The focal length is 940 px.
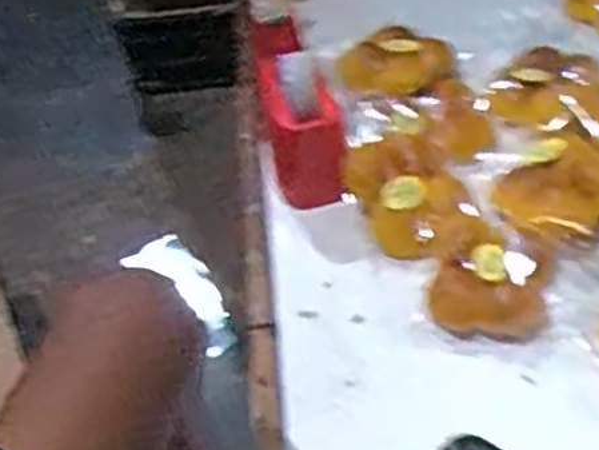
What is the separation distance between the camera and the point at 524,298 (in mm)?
804

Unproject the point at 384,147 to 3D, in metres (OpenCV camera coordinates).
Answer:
(0.086, -0.078, 0.931)

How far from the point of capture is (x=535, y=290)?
0.81m

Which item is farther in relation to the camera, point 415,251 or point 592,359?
point 415,251

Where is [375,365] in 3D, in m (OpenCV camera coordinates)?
(0.065, 0.119, 0.795)

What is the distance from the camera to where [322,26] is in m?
1.20

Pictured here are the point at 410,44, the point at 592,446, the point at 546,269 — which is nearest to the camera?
the point at 592,446

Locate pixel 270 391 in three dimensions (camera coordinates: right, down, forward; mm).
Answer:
(-23, 137, 779)

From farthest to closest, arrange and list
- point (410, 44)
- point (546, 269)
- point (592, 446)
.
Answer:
1. point (410, 44)
2. point (546, 269)
3. point (592, 446)

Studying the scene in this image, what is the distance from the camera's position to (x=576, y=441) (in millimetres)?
719

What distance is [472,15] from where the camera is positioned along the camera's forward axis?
121.3 cm

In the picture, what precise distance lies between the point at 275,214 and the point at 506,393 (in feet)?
0.93

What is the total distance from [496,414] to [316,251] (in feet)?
0.77

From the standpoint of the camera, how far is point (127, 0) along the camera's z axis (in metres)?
1.27

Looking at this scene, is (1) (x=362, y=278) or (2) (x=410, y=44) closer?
(1) (x=362, y=278)

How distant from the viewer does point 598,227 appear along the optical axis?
82.3cm

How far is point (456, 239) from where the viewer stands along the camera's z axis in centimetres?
84.9

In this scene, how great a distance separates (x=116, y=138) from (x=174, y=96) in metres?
0.11

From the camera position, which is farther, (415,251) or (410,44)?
(410,44)

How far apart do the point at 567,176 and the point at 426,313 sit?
18.8 cm

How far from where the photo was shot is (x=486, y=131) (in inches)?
36.67

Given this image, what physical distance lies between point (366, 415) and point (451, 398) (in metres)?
0.07

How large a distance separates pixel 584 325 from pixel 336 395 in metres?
0.22
